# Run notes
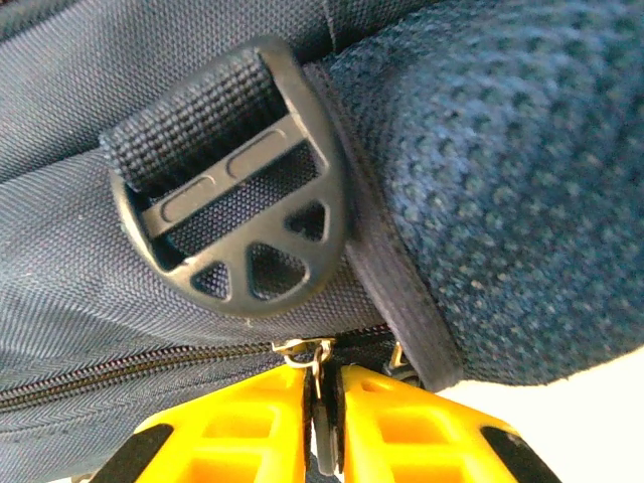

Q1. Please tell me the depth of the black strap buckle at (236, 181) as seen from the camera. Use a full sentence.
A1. The estimated depth of the black strap buckle at (236, 181) from the camera is 62 millimetres.

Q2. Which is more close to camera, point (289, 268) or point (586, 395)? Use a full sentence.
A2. Of point (289, 268) and point (586, 395), nearest the camera position is point (289, 268).

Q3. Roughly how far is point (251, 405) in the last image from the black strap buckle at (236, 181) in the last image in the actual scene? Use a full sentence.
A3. Measured point to point, point (251, 405) in the last image and the black strap buckle at (236, 181) in the last image are 40 millimetres apart.

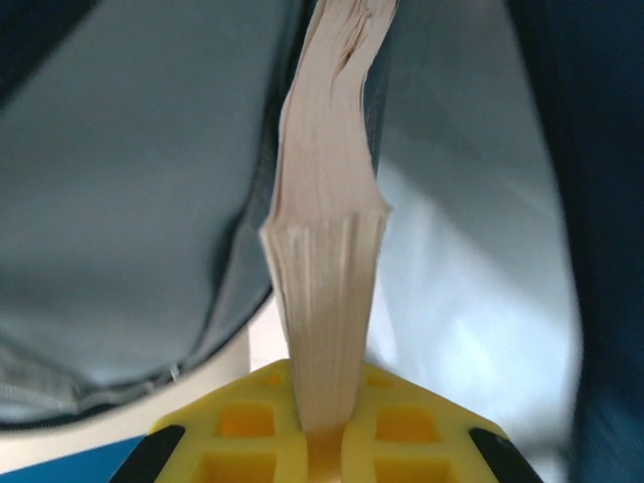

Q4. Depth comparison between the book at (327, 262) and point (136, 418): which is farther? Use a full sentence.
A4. Ranking the book at (327, 262) and point (136, 418) by depth, the farther comes out as point (136, 418).

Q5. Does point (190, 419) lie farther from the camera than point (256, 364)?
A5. Nope.

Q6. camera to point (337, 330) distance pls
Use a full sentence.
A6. From the viewpoint of this photo, point (337, 330) is 61 millimetres away.

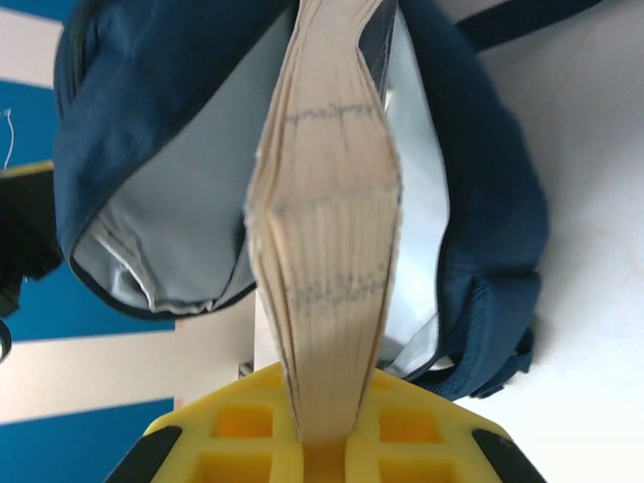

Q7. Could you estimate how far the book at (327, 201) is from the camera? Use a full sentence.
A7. The book at (327, 201) sits 55 millimetres from the camera.

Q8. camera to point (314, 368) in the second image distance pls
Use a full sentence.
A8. Point (314, 368) in the second image sits 63 millimetres from the camera.

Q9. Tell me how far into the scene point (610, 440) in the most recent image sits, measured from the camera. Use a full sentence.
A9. Point (610, 440) in the most recent image appears at a camera distance of 214 millimetres.

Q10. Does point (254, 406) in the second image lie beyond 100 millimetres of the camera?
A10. Nope.

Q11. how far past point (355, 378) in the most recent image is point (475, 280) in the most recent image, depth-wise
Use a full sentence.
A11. With point (355, 378) in the most recent image set to zero depth, point (475, 280) in the most recent image sits at 133 millimetres.

